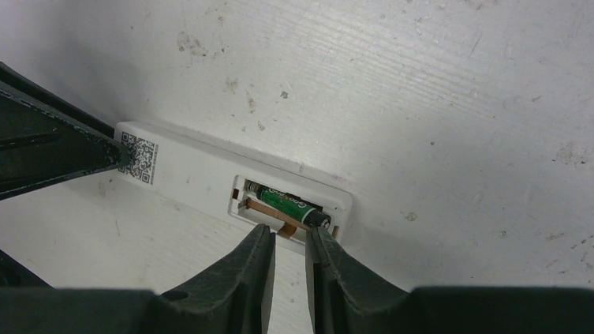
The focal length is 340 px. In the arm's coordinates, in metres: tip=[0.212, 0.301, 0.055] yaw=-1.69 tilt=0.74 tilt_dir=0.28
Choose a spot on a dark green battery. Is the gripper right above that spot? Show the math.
Dark green battery: at (283, 201)
Where the gripper would land: (311, 212)
Offset right in the picture ≈ -0.016 m
Offset up in the picture ≈ 0.004 m
Picture right, in the arm's axes = (cos(yaw), sin(yaw)) = (cos(-1.69), sin(-1.69)) = (-0.119, -0.993)
Picture up, in the arm's axes = (-sin(yaw), cos(yaw)) = (0.993, -0.119)
Move = offset right × picture right + offset up × picture up = -0.016 × (-0.119, -0.993) + 0.004 × (0.993, -0.119) = (0.006, 0.015) m
New position = tip + move = (0.212, 0.301) + (0.006, 0.015) = (0.218, 0.316) m
Length of the move = √(0.006² + 0.015²) = 0.016 m
Lined up (within 0.02 m)? 0.016 < 0.02, so yes
